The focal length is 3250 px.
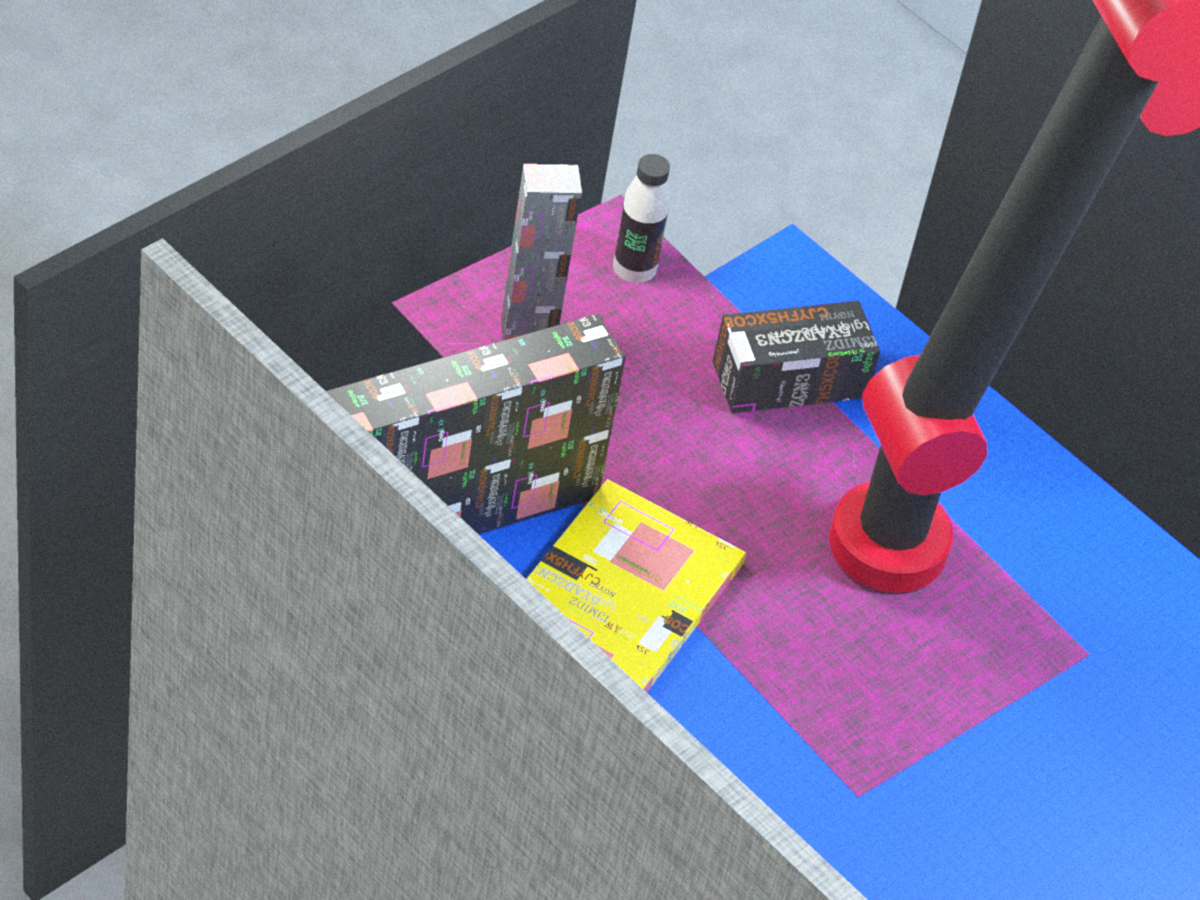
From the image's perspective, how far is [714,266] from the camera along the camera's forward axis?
4.315 metres

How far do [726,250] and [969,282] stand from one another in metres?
1.674

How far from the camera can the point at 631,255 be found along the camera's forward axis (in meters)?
3.085

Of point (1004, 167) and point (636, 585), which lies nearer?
point (636, 585)

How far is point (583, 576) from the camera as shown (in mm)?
2847

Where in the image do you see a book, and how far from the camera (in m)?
(635, 579), 2.852 m

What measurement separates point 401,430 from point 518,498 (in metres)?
0.190

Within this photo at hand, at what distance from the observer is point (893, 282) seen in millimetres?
4337

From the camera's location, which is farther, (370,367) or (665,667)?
(370,367)

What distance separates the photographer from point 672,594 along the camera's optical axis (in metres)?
2.846

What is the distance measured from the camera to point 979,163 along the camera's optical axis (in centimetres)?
331.6

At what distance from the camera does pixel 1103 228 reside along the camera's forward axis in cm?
322.2

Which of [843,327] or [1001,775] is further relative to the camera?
[843,327]

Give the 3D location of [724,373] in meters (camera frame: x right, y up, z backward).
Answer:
(0.116, 0.071, -3.022)

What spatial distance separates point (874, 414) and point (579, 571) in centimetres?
29.3

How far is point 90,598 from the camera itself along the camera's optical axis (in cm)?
322.2

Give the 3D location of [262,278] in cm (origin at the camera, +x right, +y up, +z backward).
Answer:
(-31.9, 16.2, -307.2)

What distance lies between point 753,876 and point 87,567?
45.59 inches
